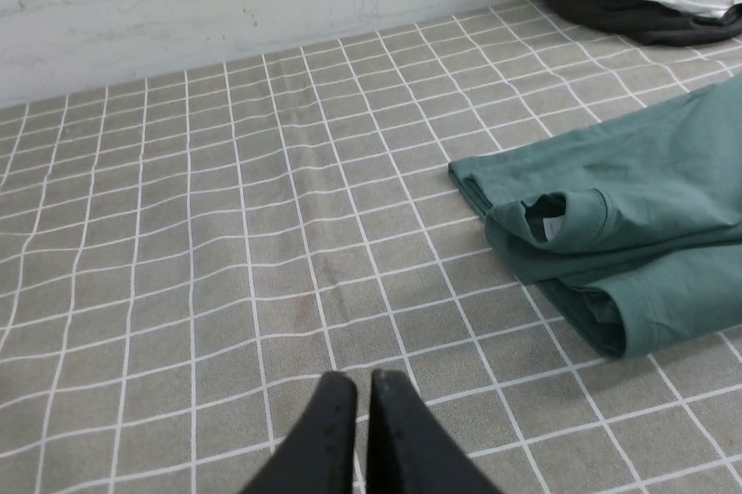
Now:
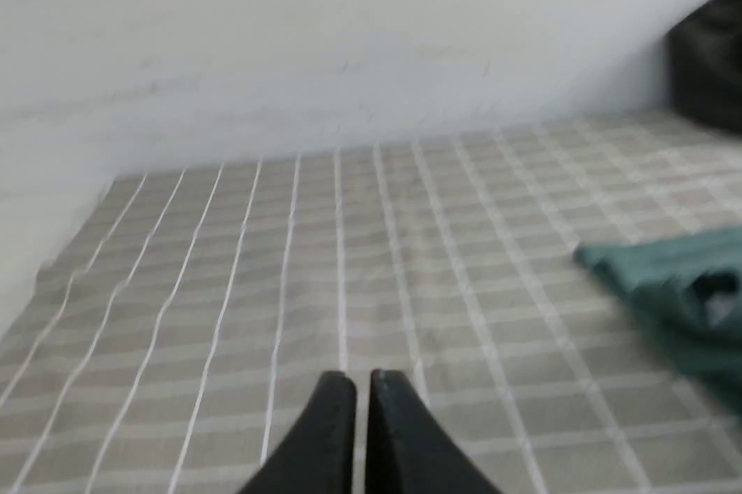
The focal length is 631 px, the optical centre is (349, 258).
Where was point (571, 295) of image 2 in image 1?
[444, 210]
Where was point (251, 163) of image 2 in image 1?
[138, 83]
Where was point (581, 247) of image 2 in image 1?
[452, 160]
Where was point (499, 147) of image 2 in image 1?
[382, 51]
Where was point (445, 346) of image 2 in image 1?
[340, 275]
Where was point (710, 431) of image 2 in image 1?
[541, 330]
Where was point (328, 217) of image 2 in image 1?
[224, 141]
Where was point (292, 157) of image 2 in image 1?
[179, 74]
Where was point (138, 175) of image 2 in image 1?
[20, 105]
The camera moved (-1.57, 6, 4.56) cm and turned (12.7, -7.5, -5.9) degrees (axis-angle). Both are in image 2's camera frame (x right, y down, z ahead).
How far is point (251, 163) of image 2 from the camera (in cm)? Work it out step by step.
Match in image 1: (138, 83)
Lens distortion: small
Without the rotation = (138, 83) rotated by (-12.7, 7.5, 5.9) degrees = (243, 215)
Parallax in y = 215 - 163 = 52 px
Pixels from centre = 215 - 258 = -43 px
Depth = (focal length × move down - pixels from centre × move ahead) / parallax = (631 × 6 - (-43) × 4.56) / 52 = (3786 - (-196.08)) / 52 = 3982.08 / 52 = 76.6 cm
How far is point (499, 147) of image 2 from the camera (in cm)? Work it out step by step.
Match in image 1: (382, 51)
Lens distortion: small
Without the rotation = (382, 51) rotated by (-12.7, 7.5, 5.9) degrees = (476, 204)
Parallax in y = 204 - 147 = 57 px
Pixels from centre = 204 - 258 = -54 px
Depth = (focal length × move down - pixels from centre × move ahead) / parallax = (631 × 6 - (-54) × 4.56) / 57 = (3786 - (-246.24)) / 57 = 4032.24 / 57 = 70.7 cm
